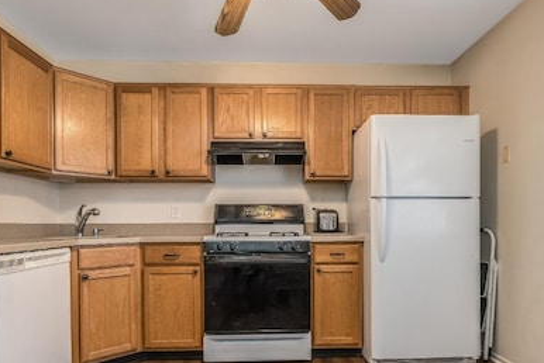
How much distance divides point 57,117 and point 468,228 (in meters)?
2.98

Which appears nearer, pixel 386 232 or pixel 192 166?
pixel 386 232

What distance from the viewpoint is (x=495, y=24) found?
2735mm

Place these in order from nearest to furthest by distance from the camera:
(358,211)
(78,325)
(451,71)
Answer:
(78,325) < (358,211) < (451,71)

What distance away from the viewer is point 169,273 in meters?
2.76

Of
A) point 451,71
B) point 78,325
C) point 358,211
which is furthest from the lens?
point 451,71

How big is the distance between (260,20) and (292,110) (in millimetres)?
769

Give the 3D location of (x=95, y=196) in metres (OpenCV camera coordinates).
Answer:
(-1.55, 0.14, 3.38)

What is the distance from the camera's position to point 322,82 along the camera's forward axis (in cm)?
343

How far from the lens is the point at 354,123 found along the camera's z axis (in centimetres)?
319

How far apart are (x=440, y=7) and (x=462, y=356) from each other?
2334mm

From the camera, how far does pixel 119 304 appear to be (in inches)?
103

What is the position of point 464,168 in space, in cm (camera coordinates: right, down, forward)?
(132, -8, 256)

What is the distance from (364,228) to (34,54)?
99.0 inches

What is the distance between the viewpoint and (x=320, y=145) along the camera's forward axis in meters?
3.18

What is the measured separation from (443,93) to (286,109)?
1330 millimetres

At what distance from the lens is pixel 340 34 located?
289 centimetres

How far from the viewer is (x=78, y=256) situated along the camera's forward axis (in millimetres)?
2475

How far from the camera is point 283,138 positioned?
3179mm

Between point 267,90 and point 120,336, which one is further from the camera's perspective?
point 267,90

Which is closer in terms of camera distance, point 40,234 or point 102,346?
point 102,346

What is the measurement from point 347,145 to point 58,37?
7.82ft

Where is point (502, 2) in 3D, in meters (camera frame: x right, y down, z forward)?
(1.47, -1.13, 2.45)
